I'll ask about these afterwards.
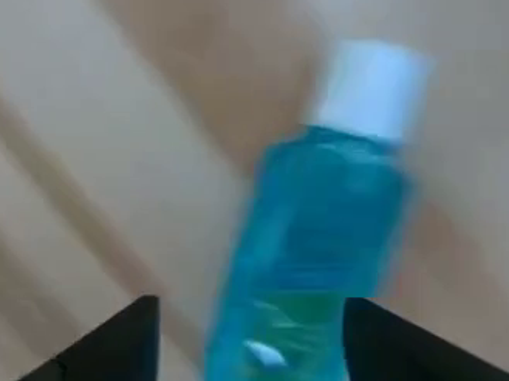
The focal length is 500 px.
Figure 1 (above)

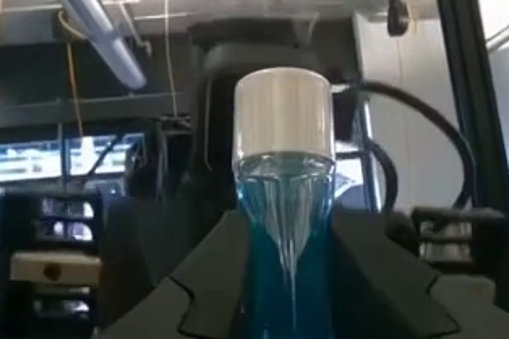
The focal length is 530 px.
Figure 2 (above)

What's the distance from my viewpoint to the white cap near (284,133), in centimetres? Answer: 9.8
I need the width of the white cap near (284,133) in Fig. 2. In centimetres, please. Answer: 1.8
